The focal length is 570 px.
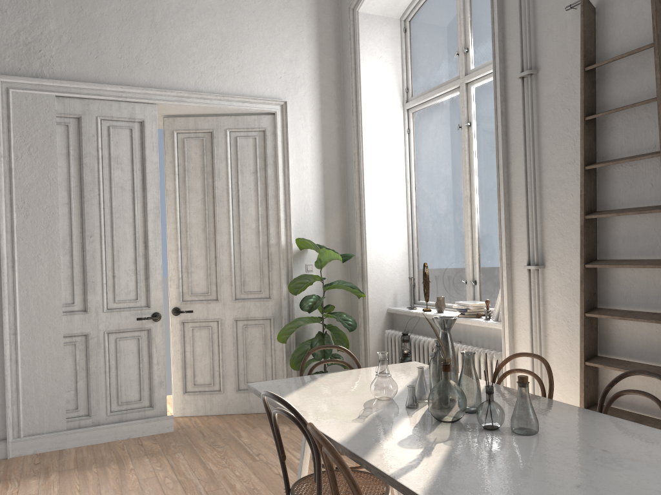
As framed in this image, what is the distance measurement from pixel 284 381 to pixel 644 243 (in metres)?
1.97

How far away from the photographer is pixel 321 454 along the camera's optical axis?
6.74 ft

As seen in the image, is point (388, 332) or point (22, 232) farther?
point (388, 332)

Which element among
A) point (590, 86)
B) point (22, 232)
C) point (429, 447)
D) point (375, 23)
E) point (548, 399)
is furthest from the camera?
point (375, 23)

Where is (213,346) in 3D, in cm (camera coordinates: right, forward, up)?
(-109, 537, -88)

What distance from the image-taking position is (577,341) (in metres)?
3.19

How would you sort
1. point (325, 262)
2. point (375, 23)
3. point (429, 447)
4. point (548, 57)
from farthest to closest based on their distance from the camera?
point (375, 23) > point (325, 262) > point (548, 57) > point (429, 447)

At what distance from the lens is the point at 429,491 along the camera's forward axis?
1658 millimetres

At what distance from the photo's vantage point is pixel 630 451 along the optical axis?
1.92 meters

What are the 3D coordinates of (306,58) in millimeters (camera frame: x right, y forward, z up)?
(-227, 5510, 1871)

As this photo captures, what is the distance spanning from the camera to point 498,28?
3.62 meters

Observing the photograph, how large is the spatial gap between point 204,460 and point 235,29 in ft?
12.1

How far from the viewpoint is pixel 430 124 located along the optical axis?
17.1 feet

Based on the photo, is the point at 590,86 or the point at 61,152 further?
the point at 61,152

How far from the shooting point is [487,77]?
14.8 ft

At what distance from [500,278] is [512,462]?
198cm

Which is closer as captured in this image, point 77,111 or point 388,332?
point 77,111

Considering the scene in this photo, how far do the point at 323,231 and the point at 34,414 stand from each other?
9.50 ft

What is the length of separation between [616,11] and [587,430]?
2.09 metres

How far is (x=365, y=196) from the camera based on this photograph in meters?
5.34

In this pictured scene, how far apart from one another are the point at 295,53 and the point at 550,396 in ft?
13.1

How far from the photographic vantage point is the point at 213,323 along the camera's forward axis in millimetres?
5369

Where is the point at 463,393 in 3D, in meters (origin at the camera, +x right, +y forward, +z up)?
(0.54, 2.31, -0.57)
